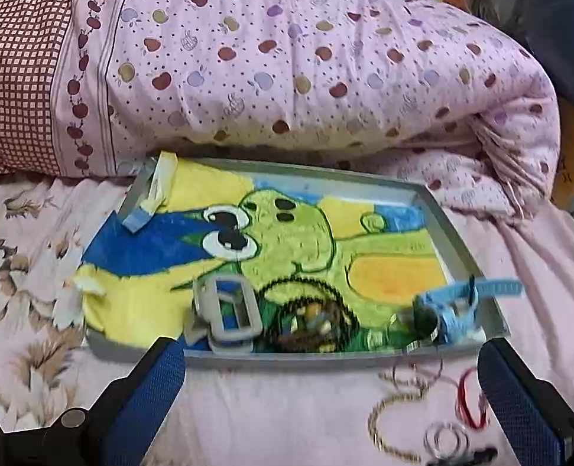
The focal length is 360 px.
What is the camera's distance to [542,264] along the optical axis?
39.2 centimetres

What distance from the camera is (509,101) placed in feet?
1.310

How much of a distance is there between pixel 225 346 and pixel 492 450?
21.6 centimetres

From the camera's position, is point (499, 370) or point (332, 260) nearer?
point (499, 370)

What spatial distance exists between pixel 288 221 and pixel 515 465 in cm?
32.6

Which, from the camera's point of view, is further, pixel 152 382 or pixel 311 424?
pixel 311 424

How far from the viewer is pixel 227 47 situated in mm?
347

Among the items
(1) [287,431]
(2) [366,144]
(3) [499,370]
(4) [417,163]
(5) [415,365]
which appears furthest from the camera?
(4) [417,163]

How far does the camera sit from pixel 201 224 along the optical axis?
0.373 m

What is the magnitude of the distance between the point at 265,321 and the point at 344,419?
0.337 feet

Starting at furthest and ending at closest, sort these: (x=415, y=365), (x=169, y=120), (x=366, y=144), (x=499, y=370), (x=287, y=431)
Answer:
1. (x=366, y=144)
2. (x=169, y=120)
3. (x=415, y=365)
4. (x=287, y=431)
5. (x=499, y=370)

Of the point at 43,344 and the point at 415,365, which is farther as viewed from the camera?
the point at 415,365

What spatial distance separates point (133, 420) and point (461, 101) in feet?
1.465

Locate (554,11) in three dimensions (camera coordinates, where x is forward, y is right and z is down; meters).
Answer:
(0.394, 0.427, -0.376)

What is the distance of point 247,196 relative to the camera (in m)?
0.418

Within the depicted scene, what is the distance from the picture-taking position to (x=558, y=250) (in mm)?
410

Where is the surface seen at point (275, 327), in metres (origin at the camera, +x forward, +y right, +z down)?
(0.283, -0.010, 0.075)

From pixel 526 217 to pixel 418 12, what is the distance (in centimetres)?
33.6

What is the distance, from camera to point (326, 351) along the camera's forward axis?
269mm

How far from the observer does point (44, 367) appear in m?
0.211

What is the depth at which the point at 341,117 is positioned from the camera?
0.375 meters

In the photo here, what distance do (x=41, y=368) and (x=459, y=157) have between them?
0.549m

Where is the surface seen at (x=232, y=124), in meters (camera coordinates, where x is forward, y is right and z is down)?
(0.368, -0.059, -0.113)
